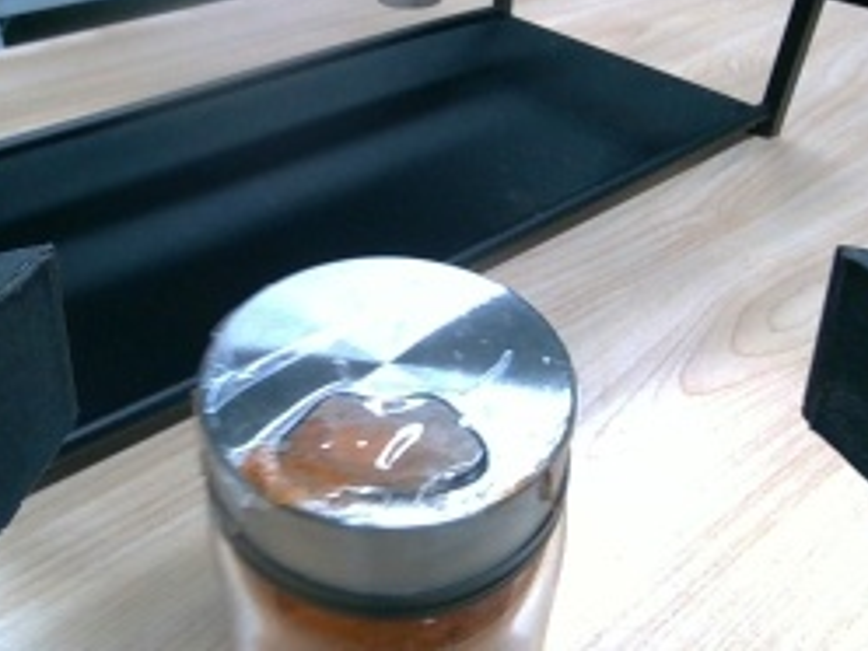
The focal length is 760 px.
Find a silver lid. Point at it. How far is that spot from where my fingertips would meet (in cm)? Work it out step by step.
Where the fingertips would meet: at (424, 282), depth ~ 11.4 cm
Silver lid: at (390, 386), depth ~ 9.8 cm
Forward = object depth - fingertip depth = 9.8 - 11.4 = -1.6 cm
Right of the fingertips ~ -0.6 cm
Down from the fingertips ~ 1.2 cm
Total distance = sqrt(forward**2 + right**2 + down**2) = sqrt((-1.6)**2 + (-0.6)**2 + 1.2**2) = 2.1 cm
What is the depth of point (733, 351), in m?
0.22
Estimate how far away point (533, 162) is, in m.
0.30
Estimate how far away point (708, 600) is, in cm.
15.8
